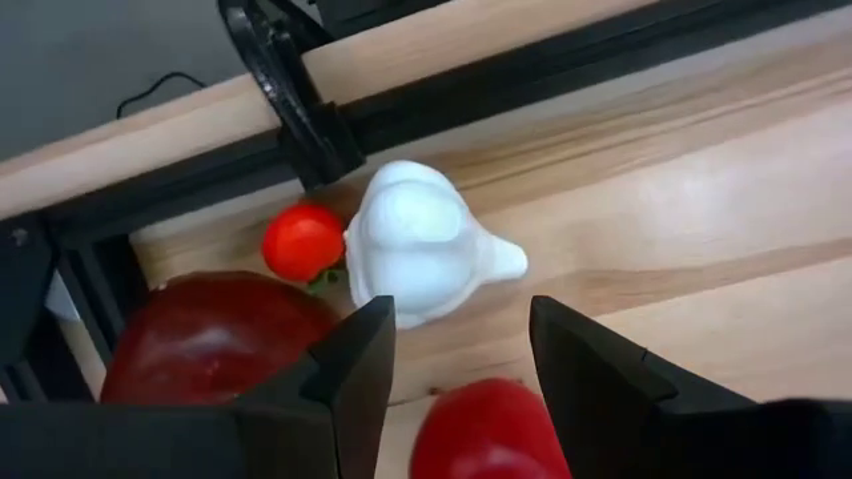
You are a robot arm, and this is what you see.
### If x-coordinates increased from the right edge toward the left edge, would the white garlic at (420, 240) have a lower x-coordinate than the dark red apple at (213, 338)?
Yes.

### From the camera's view, is it untrue that the dark red apple at (213, 338) is not to the right of the white garlic at (420, 240)?
No.

### If this image were spun half a turn, would the gripper appear left of the small tomato at (305, 240)?
Yes.

